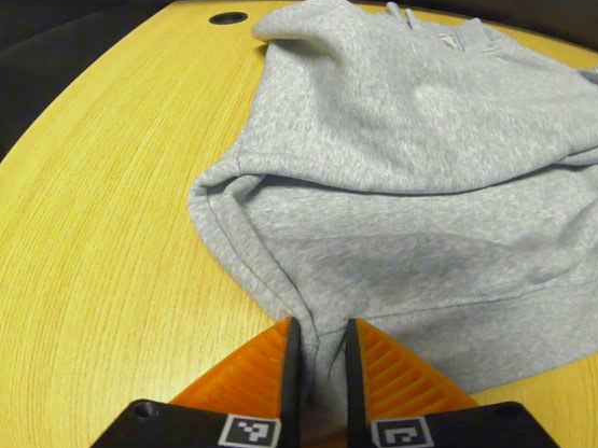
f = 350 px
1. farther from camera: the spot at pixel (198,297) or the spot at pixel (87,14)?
spot at pixel (87,14)
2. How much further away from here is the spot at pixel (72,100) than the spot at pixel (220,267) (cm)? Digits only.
10
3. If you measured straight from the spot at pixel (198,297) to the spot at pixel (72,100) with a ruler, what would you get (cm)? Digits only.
28
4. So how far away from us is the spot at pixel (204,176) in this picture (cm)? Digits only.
19
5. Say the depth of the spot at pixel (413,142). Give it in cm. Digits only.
19
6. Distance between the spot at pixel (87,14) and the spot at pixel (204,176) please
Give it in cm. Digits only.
48
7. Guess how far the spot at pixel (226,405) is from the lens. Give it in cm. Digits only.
9
